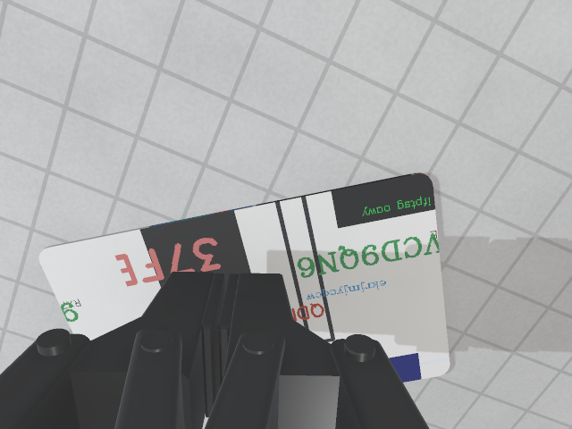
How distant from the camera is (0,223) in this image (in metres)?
0.104

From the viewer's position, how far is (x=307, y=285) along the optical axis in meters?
0.111

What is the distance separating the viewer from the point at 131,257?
0.351ft

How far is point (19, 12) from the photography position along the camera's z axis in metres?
0.088

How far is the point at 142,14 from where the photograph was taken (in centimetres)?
8.8

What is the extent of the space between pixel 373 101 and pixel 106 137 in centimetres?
5.3

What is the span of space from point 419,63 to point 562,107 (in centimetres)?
3.0

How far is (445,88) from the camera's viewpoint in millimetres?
94

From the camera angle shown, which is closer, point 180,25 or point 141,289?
point 180,25

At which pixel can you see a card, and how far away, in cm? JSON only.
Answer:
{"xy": [309, 239], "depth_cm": 10.6}

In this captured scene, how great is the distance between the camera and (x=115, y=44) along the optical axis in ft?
0.296

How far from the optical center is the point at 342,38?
90mm

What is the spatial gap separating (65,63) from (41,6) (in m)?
0.010

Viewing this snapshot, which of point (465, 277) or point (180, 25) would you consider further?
point (465, 277)

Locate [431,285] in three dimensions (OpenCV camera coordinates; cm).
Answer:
(3.3, 1.6, 11.1)

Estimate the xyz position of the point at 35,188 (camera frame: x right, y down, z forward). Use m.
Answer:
(-0.052, -0.005, 0.101)
